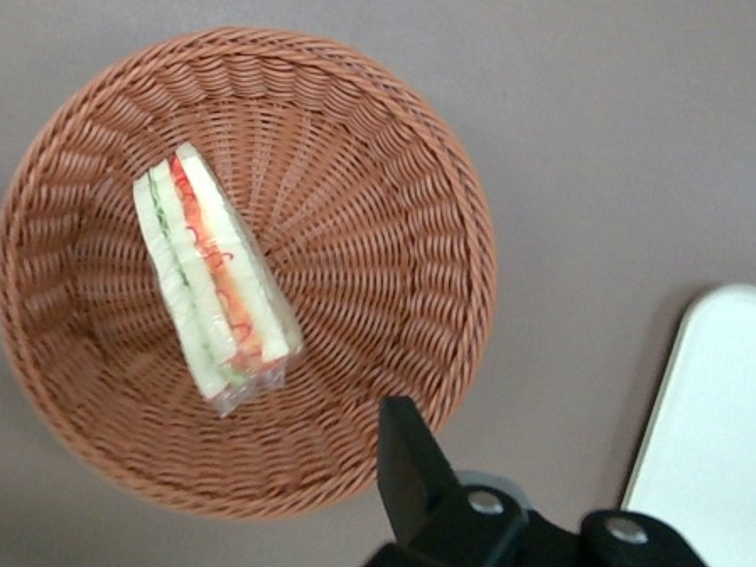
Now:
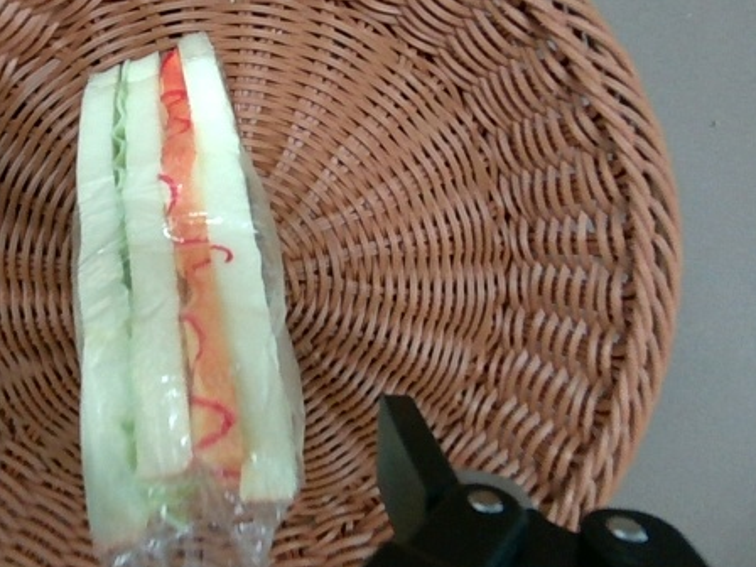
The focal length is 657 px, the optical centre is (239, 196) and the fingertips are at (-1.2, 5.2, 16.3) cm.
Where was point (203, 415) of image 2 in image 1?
[238, 330]
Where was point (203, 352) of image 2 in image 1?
[230, 303]
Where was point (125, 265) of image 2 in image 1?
[182, 275]
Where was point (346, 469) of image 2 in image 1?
[349, 365]
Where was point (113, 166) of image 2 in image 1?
[162, 229]
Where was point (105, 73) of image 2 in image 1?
[141, 179]
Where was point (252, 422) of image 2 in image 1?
[259, 326]
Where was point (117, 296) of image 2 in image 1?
[182, 291]
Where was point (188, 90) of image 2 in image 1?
[187, 176]
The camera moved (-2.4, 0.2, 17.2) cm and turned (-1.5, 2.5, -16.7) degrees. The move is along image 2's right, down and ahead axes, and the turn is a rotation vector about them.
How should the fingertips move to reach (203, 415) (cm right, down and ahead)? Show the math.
In image 1: (238, 330)
Lens distortion: small
Corrected for the turn = (238, 330) rotated by (1.5, -2.5, 16.7) degrees = (174, 303)
Disparity in y = 303 − 415 = -112 px
Pixels from centre = 303 − 196 = 107 px
Depth = (focal length × move down − pixels from centre × move ahead) / disparity = (657 × 0.2 − 107 × 17.2) / (-112) = (131.4 − 1840.4) / (-112) = -1709 / (-112) = 15.3 cm
Right of the camera = (x − centre x) × depth / focal length = (203 − 239) × 15.3 / 657 = -0.8 cm
Down from the camera = (y − centre y) × depth / focal length = (415 − 196) × 15.3 / 657 = 5.1 cm
Offset = (right, down, depth) − fingertips = (-0.8, 5.1, 15.3) − (-1.2, 5.2, 16.3) = (0.4, -0.1, -1.0) cm
Between the fingers? yes
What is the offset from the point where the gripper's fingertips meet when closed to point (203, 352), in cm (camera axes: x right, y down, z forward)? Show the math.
In image 1: (230, 303)
Lens distortion: small
Corrected for the turn = (230, 303) rotated by (1.5, -2.5, 16.7) degrees = (174, 275)
Disparity in y = 275 − 352 = -77 px
Pixels from centre = 275 − 196 = 79 px
Depth = (focal length × move down − pixels from centre × move ahead) / disparity = (657 × 0.2 − 79 × 17.2) / (-77) = (131.4 − 1358.8) / (-77) = -1227.4 / (-77) = 15.9 cm
Right of the camera = (x − centre x) × depth / focal length = (203 − 239) × 15.9 / 657 = -0.9 cm
Down from the camera = (y − centre y) × depth / focal length = (352 − 196) × 15.9 / 657 = 3.8 cm
Offset = (right, down, depth) − fingertips = (-0.9, 3.8, 15.9) − (-1.2, 5.2, 16.3) = (0.3, -1.4, -0.4) cm
Between the fingers? maybe
